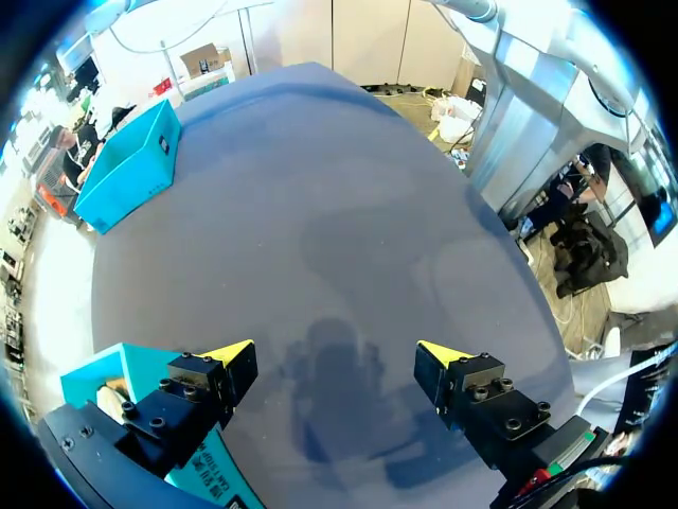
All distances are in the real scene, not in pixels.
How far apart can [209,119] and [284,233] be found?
583mm

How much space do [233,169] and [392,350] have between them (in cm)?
47.4

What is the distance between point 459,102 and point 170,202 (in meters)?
2.589

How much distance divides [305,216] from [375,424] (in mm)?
345

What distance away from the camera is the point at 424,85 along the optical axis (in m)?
2.009

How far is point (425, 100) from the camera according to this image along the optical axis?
2.039m

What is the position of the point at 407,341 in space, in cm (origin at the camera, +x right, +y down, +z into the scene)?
(10.0, 11.7, 29.3)

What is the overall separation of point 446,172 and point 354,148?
8.44 inches

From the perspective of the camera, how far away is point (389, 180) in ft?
1.362

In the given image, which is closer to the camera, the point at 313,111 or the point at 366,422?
the point at 366,422

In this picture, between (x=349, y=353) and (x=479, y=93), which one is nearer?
(x=349, y=353)

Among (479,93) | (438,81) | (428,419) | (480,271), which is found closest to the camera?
(428,419)

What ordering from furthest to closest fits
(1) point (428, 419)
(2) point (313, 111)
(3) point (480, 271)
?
1. (2) point (313, 111)
2. (3) point (480, 271)
3. (1) point (428, 419)

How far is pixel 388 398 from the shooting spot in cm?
26.0

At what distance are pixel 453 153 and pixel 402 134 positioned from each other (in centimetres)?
80.3

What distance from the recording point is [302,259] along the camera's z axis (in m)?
0.344

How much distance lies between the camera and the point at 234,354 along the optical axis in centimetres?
8.5

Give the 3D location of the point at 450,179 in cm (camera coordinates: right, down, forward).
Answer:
(24.9, -17.5, 42.5)

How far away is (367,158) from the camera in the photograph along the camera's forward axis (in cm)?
44.1

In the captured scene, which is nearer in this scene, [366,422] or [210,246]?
[366,422]

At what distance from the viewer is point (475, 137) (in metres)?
0.660

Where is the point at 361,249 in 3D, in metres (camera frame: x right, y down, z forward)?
(0.039, -0.016, 0.352)

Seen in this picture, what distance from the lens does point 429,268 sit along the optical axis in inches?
13.33
